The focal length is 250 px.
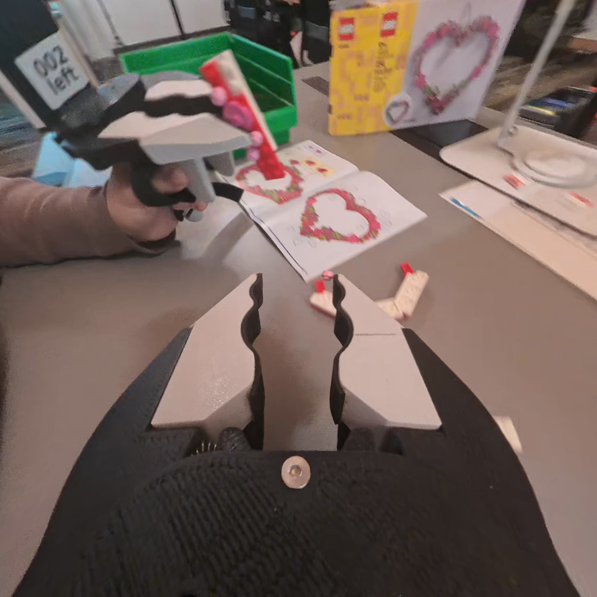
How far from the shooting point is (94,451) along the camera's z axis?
5.7 cm

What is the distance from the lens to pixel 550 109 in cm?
132.1

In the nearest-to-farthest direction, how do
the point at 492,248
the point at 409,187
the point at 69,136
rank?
the point at 69,136
the point at 492,248
the point at 409,187

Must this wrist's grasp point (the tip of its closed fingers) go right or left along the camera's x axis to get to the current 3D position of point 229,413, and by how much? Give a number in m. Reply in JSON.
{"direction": "left", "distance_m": 0.018}

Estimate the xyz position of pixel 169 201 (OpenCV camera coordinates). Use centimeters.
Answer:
(-9.6, -7.2, 18.5)

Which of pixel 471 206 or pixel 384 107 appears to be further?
pixel 384 107

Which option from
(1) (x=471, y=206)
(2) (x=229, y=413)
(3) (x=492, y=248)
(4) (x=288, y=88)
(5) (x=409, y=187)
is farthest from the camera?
(4) (x=288, y=88)

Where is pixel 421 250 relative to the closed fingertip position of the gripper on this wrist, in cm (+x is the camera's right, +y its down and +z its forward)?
(12.9, -3.7, 10.8)

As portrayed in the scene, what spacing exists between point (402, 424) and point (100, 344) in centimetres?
26.2

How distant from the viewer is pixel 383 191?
0.316 meters

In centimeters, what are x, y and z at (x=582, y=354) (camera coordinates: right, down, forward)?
(21.3, 4.2, 18.8)

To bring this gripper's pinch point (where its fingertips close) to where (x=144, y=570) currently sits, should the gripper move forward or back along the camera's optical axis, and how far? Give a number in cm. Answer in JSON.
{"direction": "back", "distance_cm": 11.4}

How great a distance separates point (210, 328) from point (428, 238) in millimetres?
258

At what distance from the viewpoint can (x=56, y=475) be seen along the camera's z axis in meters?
0.170

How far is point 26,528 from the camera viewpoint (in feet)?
0.508

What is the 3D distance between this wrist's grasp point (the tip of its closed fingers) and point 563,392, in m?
0.202

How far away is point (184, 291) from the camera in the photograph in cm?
25.5

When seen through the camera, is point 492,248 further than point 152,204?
Yes

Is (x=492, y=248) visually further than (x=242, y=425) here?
Yes

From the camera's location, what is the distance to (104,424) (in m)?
0.063

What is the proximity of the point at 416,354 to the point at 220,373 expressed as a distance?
0.063m

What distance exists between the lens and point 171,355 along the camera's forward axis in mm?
82

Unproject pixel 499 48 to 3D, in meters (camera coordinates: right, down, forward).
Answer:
(0.283, -0.352, 0.353)

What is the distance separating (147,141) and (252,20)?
376.4 cm

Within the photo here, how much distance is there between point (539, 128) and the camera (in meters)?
0.380

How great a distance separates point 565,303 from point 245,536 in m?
0.293

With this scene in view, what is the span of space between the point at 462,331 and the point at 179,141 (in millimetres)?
242
